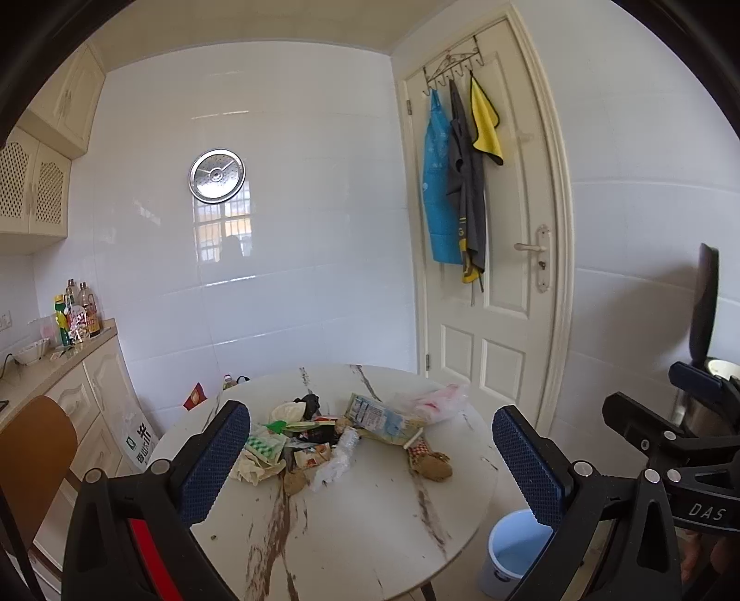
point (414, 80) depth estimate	1.218 m
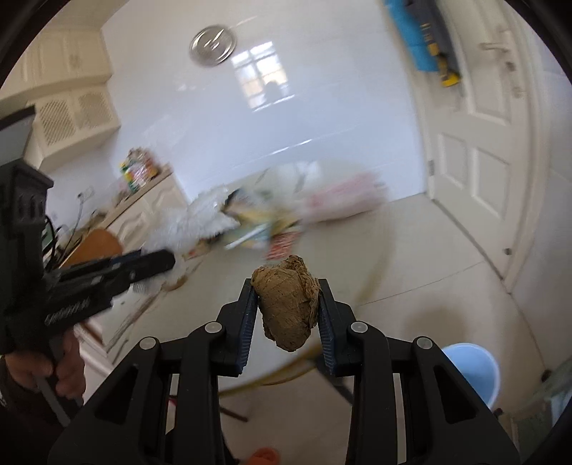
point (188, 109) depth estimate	1.132 m
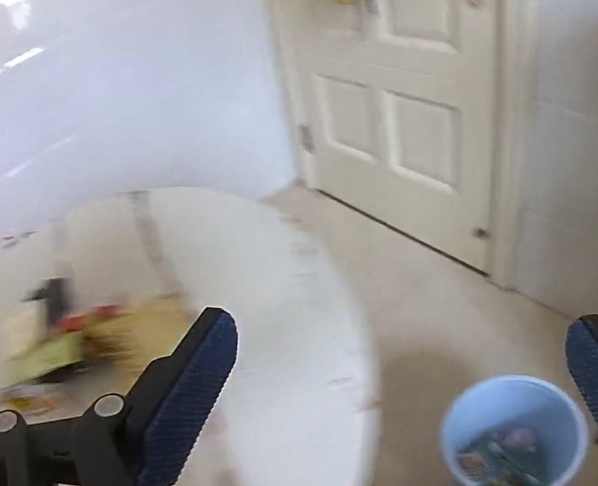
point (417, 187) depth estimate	1.226 m
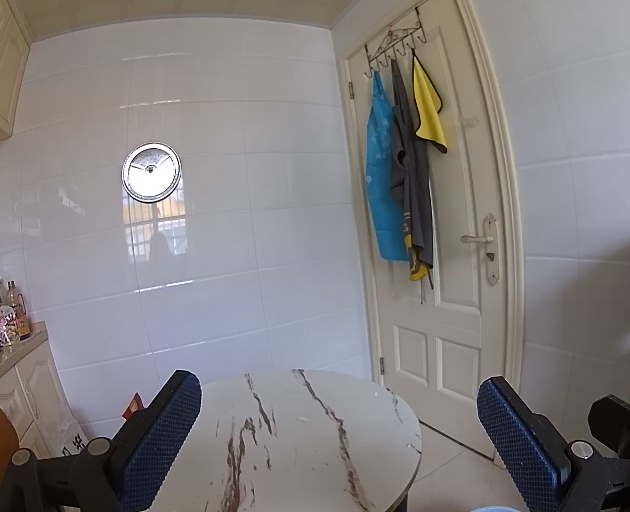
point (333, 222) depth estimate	1.815 m
